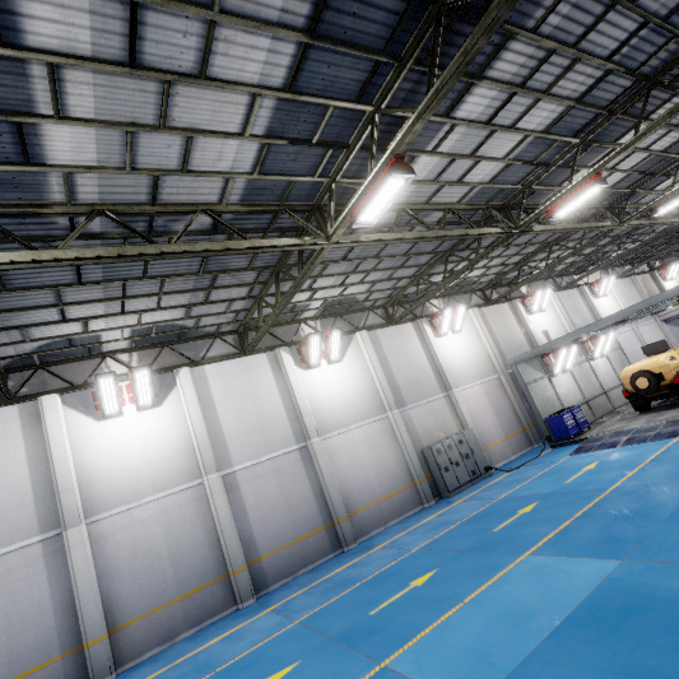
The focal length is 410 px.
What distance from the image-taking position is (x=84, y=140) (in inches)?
248

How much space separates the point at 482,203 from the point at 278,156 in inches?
319

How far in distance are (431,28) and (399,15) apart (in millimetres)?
576

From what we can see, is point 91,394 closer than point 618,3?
No

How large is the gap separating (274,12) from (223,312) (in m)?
9.75

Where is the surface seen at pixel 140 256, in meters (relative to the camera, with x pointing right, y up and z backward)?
(-3.73, 1.55, -7.57)

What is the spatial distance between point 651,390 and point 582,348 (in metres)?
6.22

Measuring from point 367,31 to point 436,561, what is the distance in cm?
1133

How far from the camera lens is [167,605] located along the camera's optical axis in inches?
461

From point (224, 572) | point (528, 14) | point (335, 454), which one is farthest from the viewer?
point (335, 454)

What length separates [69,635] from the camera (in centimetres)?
1051

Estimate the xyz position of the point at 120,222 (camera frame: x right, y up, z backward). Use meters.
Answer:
(-4.15, 2.21, -7.63)

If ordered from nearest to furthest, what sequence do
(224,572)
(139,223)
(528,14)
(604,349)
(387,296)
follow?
(528,14) < (139,223) < (224,572) < (387,296) < (604,349)

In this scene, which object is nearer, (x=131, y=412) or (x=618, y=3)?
(x=618, y=3)

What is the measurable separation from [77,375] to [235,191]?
880 cm

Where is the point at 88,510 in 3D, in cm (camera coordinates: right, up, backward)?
(-740, -503, -1174)

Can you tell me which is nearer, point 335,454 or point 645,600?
point 645,600

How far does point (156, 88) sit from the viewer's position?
5.97 meters

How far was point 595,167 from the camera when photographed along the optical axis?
463 inches

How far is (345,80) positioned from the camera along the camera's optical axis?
23.3 ft

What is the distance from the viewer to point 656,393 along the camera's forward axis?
58.1ft

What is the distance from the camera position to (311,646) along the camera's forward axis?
8.19m

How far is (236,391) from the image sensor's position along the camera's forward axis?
15186 millimetres
